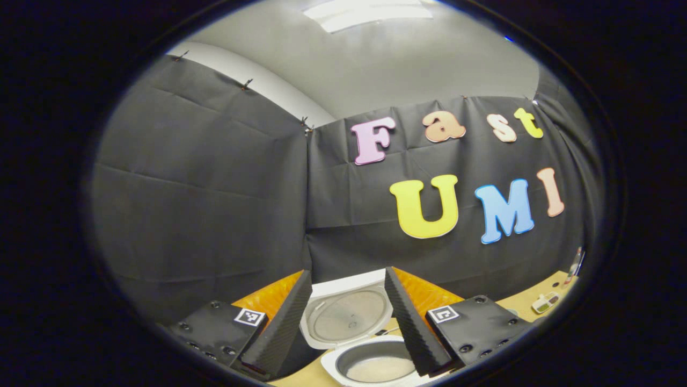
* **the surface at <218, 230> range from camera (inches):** 21.7
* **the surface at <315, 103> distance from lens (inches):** 104.4
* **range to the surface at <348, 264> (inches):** 33.3
